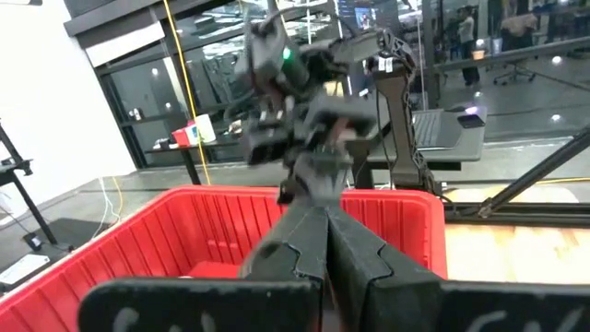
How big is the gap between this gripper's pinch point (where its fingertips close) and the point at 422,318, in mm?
72

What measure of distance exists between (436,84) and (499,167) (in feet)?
3.89

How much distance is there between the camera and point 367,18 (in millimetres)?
1031

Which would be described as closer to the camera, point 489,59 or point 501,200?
point 501,200

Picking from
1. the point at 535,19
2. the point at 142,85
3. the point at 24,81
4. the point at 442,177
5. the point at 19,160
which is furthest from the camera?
the point at 142,85

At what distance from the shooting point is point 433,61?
3277mm

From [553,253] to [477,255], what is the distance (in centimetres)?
13.4

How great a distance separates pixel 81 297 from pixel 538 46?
399.5 centimetres

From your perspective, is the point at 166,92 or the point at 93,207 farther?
the point at 166,92

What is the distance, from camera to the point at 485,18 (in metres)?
3.03

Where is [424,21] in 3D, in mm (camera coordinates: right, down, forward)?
(1359, -1581, 3171)

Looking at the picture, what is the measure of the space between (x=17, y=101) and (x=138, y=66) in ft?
4.64

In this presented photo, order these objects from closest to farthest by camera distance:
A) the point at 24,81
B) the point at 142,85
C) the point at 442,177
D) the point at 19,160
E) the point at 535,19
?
1. the point at 442,177
2. the point at 19,160
3. the point at 535,19
4. the point at 24,81
5. the point at 142,85

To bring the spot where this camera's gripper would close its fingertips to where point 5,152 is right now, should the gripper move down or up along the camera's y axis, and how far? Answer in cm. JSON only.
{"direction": "up", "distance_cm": 15.2}

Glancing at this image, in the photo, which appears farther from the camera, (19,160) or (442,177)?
(19,160)

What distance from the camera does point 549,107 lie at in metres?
3.07

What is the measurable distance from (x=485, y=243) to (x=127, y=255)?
742mm

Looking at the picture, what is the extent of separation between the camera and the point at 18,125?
3.47 m

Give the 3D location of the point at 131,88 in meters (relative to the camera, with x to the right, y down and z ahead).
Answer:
(-2.422, -1.180, 4.307)

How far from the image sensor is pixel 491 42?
3.07m

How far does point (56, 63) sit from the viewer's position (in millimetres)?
3832

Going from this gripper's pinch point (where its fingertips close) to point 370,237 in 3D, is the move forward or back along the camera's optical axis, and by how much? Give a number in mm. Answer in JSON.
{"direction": "back", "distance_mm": 33}

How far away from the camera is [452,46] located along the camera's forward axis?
3184mm

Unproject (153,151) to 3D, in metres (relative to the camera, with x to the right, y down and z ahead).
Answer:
(-1.334, -0.161, 2.745)

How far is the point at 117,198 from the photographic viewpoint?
370.2 cm

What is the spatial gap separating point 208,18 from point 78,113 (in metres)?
2.23

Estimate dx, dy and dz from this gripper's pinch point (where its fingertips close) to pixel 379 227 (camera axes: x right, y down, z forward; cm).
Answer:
(13.6, 8.5, 42.4)
